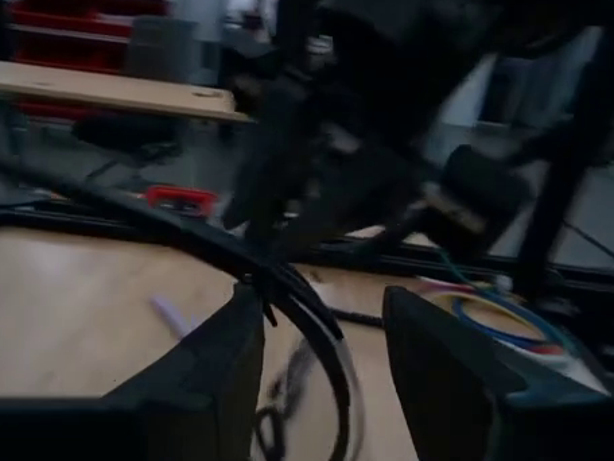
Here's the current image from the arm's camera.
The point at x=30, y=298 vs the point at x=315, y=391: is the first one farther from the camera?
Yes.
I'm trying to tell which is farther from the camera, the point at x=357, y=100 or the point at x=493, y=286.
The point at x=493, y=286.
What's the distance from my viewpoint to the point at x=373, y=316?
0.502 m.
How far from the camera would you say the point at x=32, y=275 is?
0.471 m.
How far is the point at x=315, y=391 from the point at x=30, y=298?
0.309 m.
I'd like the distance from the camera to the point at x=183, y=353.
0.067 m.
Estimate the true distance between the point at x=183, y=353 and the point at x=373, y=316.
0.451 m.
